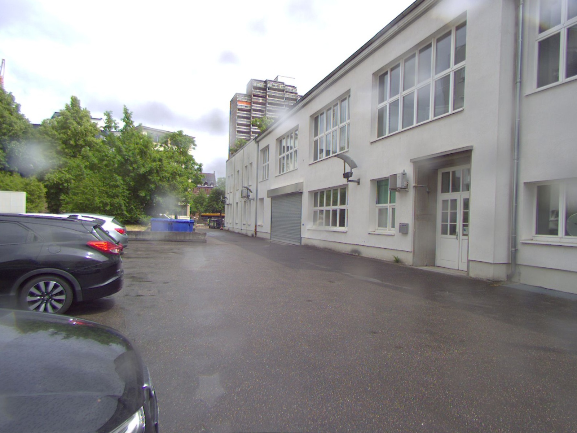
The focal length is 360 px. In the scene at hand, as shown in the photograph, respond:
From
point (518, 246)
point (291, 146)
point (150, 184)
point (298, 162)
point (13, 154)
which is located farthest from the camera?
point (13, 154)

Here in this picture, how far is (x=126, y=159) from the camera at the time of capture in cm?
2562

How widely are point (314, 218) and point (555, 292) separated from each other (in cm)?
1404

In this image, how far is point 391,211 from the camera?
1420cm

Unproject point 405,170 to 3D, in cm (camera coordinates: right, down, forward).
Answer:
(409, -156, 1273)

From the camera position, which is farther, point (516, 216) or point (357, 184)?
point (357, 184)

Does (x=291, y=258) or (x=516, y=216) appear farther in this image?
(x=291, y=258)

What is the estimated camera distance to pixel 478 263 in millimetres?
9870

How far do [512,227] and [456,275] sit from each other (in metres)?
1.82

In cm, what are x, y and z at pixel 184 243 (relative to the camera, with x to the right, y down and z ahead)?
(-551, 134, 1848)

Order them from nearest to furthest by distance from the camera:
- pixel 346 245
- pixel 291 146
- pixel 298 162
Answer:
pixel 346 245
pixel 298 162
pixel 291 146

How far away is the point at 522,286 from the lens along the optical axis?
8.73 metres

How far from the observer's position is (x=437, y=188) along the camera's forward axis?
12.5m

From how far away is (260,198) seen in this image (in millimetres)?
31802

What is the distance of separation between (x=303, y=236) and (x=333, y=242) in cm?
394

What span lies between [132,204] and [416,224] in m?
21.1

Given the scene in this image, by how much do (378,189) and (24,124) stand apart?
37.8m

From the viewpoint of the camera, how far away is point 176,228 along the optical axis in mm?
23221

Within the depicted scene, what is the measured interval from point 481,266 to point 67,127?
4254 centimetres

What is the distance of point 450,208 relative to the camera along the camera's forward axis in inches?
470

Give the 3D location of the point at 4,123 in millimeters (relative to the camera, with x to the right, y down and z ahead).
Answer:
(-27578, -8647, 33163)

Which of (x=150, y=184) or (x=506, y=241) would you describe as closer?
(x=506, y=241)

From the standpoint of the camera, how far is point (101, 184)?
24.9 m
